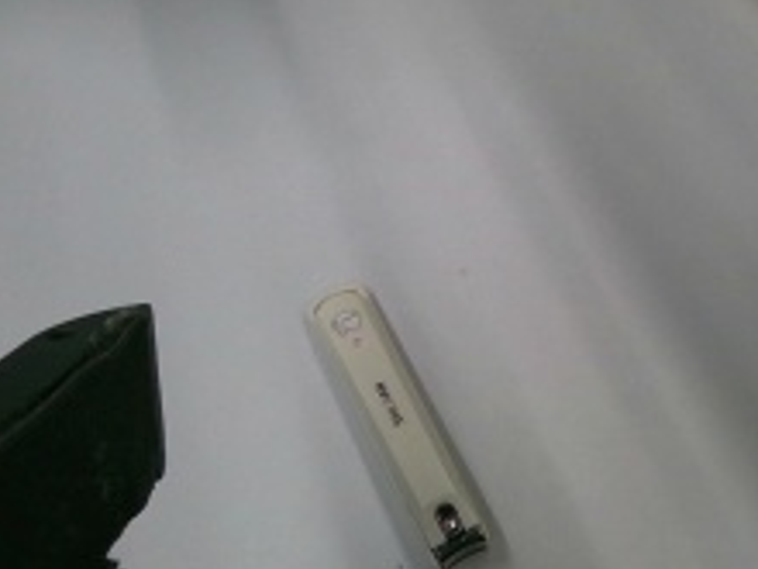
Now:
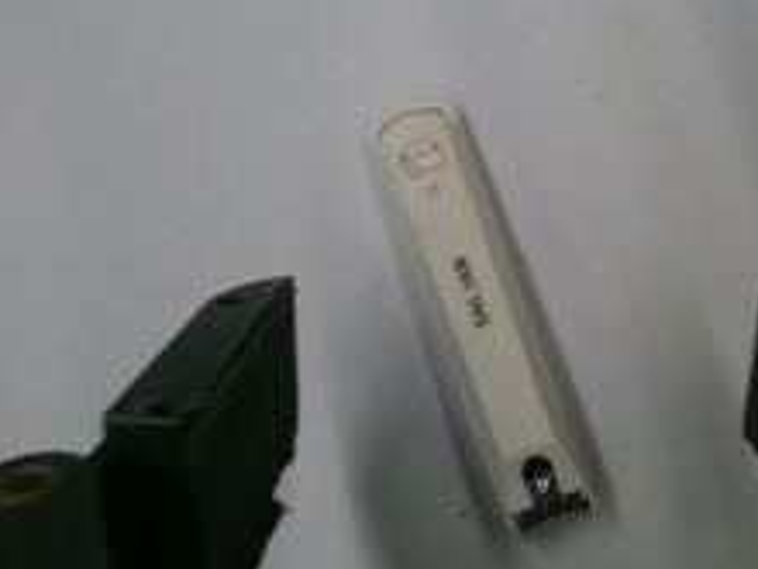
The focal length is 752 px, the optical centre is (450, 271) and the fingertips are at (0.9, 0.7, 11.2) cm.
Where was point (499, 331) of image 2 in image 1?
[410, 425]
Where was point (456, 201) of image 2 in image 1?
[373, 347]
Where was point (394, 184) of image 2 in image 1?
[329, 340]
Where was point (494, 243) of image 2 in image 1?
[400, 371]
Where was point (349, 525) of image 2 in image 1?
out of view
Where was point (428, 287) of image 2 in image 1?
[358, 406]
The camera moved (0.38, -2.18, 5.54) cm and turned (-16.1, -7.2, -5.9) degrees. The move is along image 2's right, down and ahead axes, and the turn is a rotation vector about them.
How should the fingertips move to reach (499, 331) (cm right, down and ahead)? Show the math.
Match in image 1: (410, 425)
Lens distortion: small
Without the rotation = (410, 425) rotated by (16.1, 7.2, 5.9) degrees = (500, 212)
Disparity in y = 212 - 331 = -119 px
Pixels from centre = 212 - 271 = -59 px
Depth = (focal length · move down - pixels from centre · move ahead) / disparity = (752 · (-2.18) - (-59) · 5.54) / (-119) = (-1639.36 - (-326.86)) / (-119) = -1312.5 / (-119) = 11.0 cm
Right of the camera = (x - centre x) · depth / focal length = (499 - 450) · 11.0 / 752 = 0.7 cm
Down from the camera = (y - centre y) · depth / focal length = (331 - 271) · 11.0 / 752 = 0.9 cm
Offset = (right, down, depth) - fingertips = (0.7, 0.9, 11.0) - (0.9, 0.7, 11.2) = (-0.2, 0.2, -0.2) cm
Between the fingers? yes
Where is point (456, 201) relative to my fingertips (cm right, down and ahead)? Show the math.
Match in image 1: (373, 347)
Lens distortion: small
Without the rotation = (373, 347) rotated by (16.1, 7.2, 5.9) degrees = (471, 131)
Disparity in y = 131 - 201 = -70 px
Pixels from centre = 131 - 271 = -140 px
Depth = (focal length · move down - pixels from centre · move ahead) / disparity = (752 · (-2.18) - (-140) · 5.54) / (-70) = (-1639.36 - (-775.6)) / (-70) = -863.76 / (-70) = 12.3 cm
Right of the camera = (x - centre x) · depth / focal length = (456 - 450) · 12.3 / 752 = 0.1 cm
Down from the camera = (y - centre y) · depth / focal length = (201 - 271) · 12.3 / 752 = -1.1 cm
Offset = (right, down, depth) - fingertips = (0.1, -1.1, 12.3) - (0.9, 0.7, 11.2) = (-0.8, -1.8, 1.1) cm
Between the fingers? no
